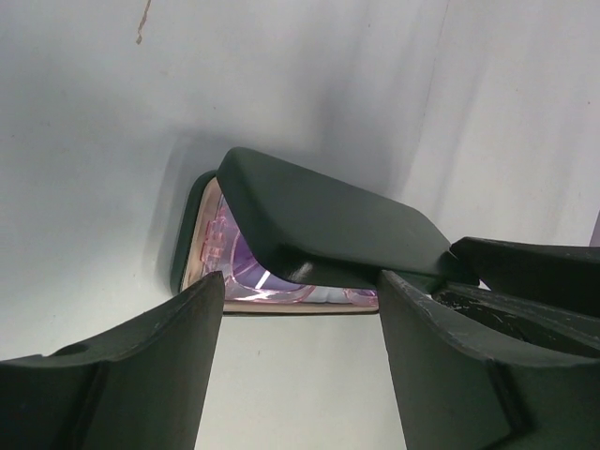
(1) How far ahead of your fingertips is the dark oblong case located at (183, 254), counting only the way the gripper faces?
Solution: Approx. 20 millimeters.
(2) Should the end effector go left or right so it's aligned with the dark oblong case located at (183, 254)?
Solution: Left.
